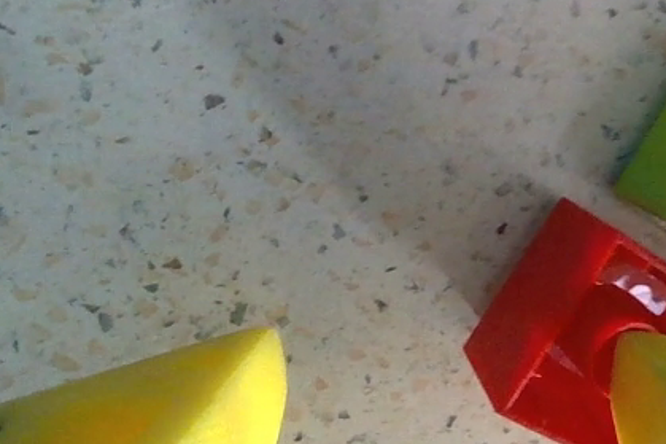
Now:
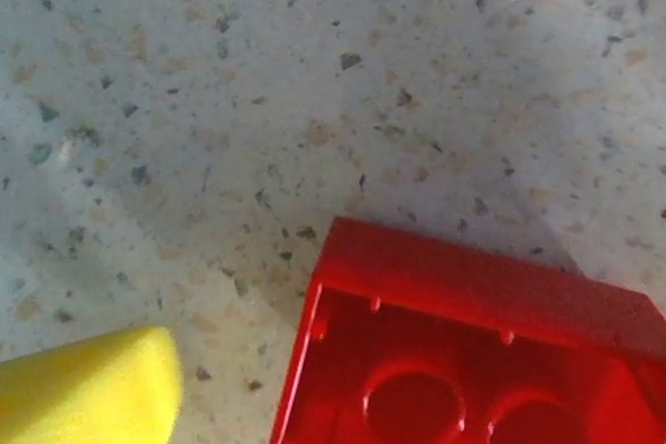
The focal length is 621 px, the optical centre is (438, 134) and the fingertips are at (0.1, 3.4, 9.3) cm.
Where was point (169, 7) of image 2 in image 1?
[29, 51]
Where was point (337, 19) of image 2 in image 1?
[201, 64]
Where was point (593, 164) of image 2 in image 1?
[437, 189]
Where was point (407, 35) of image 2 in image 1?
[267, 78]
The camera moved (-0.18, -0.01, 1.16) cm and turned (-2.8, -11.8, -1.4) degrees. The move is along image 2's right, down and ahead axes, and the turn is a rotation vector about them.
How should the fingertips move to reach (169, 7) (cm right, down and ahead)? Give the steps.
Same point in image 1: (29, 51)
Lens distortion: small, but the shift is too small to rely on once the turn is undone
Depth by eye ≈ 8.5 cm
Right of the camera = (x - centre x) × depth / focal length = (169 - 438) × 8.5 / 621 = -3.7 cm
Down from the camera = (y - centre y) × depth / focal length = (7 - 134) × 8.5 / 621 = -1.7 cm
Offset = (right, down, depth) - fingertips = (-3.7, -1.7, 8.5) - (0.1, 3.4, 9.3) = (-3.8, -5.1, -0.8) cm
Between the fingers? no
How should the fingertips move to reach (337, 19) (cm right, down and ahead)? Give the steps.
Same point in image 1: (201, 64)
Lens distortion: small, but the shift is too small to rely on once the turn is undone
Depth by eye ≈ 8.6 cm
Right of the camera = (x - centre x) × depth / focal length = (337 - 438) × 8.6 / 621 = -1.4 cm
Down from the camera = (y - centre y) × depth / focal length = (19 - 134) × 8.6 / 621 = -1.6 cm
Offset = (right, down, depth) - fingertips = (-1.4, -1.6, 8.6) - (0.1, 3.4, 9.3) = (-1.5, -5.0, -0.7) cm
Between the fingers? no
